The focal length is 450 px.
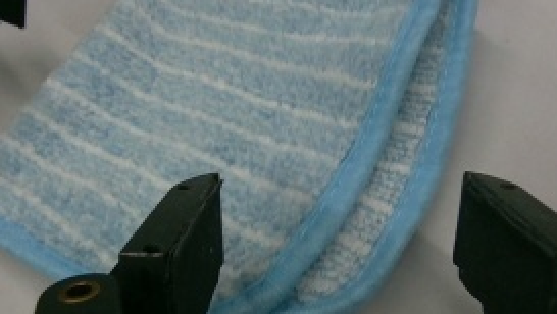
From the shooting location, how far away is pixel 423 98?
0.446ft

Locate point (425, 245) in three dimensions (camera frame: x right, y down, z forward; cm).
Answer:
(4.2, 2.5, 12.3)

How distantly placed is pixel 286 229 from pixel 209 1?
0.388 feet

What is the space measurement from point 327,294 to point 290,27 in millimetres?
99

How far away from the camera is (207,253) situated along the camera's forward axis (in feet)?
0.269

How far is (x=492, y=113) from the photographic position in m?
0.146

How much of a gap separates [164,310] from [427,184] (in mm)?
74

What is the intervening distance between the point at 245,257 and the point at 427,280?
52 millimetres

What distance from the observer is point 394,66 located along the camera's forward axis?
0.136m

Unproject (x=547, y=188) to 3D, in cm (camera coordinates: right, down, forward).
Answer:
(8.0, 0.9, 12.7)

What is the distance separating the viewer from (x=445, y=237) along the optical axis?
0.123m

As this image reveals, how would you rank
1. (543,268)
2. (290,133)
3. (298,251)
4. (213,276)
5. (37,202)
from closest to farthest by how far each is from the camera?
(543,268) < (213,276) < (298,251) < (290,133) < (37,202)

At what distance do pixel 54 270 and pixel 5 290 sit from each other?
0.106 feet

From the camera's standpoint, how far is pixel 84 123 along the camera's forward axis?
178mm

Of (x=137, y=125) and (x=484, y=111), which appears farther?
(x=137, y=125)

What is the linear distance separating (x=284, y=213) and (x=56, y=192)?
9.2 cm

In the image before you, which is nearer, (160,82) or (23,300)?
(23,300)

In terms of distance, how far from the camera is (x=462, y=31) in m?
0.140

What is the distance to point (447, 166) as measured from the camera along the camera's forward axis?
0.458 feet

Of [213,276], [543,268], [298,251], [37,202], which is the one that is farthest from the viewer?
[37,202]

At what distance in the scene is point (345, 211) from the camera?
4.51 inches

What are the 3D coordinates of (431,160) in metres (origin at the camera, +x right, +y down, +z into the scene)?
(0.041, 0.001, 0.116)

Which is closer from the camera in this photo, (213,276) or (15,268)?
(213,276)
